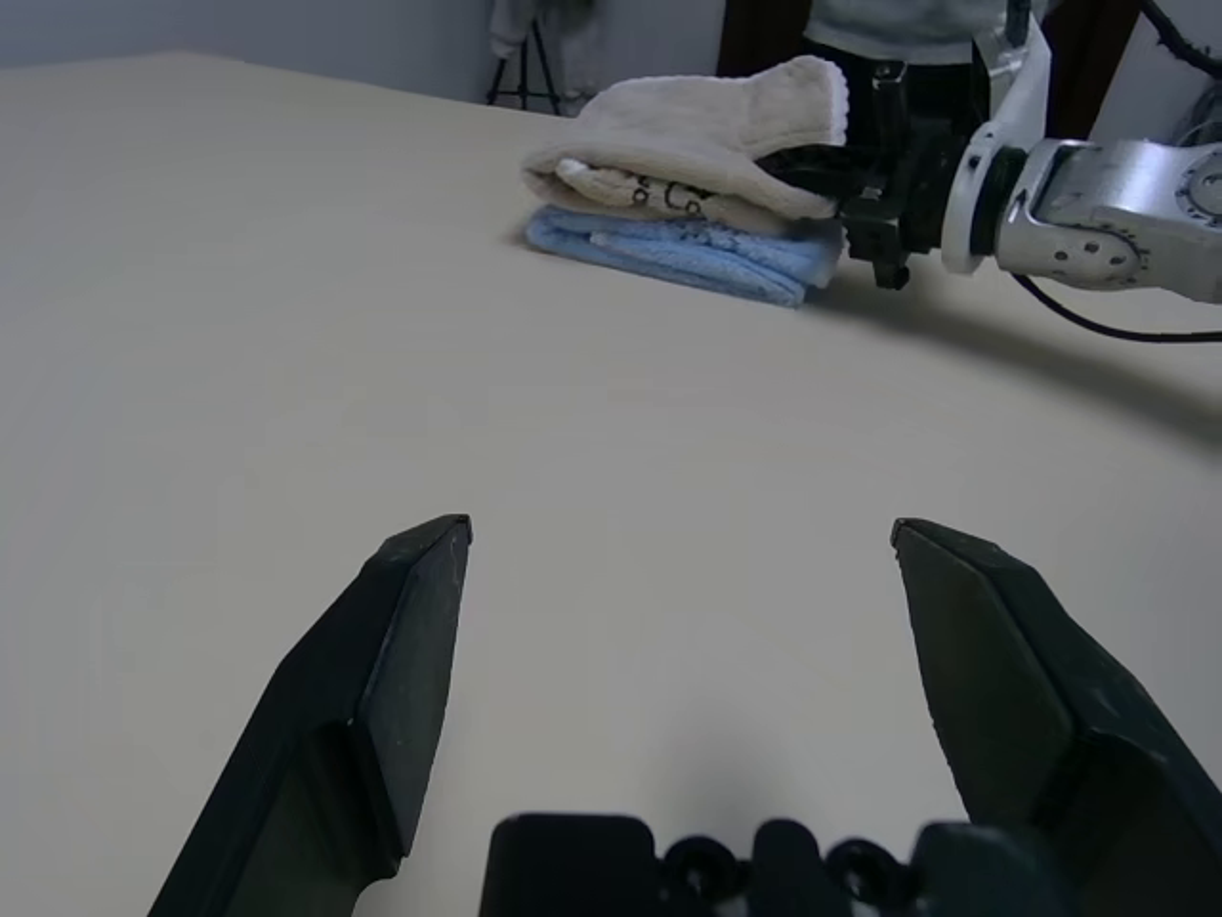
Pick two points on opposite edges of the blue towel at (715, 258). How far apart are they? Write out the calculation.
Physical size: about 19.8 cm
Endpoints: (544, 249), (835, 265)
Apparent size = sqrt((835 - 544)^2 + (265 - 249)^2) = 291 px
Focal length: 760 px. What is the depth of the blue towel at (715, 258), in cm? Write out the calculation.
Distance = focal length * physical size / apparent size = 760 * 19.8 / 291 = 51.7 cm
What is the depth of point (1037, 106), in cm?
40.5
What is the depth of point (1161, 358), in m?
0.453
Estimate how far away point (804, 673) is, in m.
0.240
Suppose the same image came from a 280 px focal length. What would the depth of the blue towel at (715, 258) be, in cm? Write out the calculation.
Distance = focal length * physical size / apparent size = 280 * 19.8 / 291 = 19.1 cm
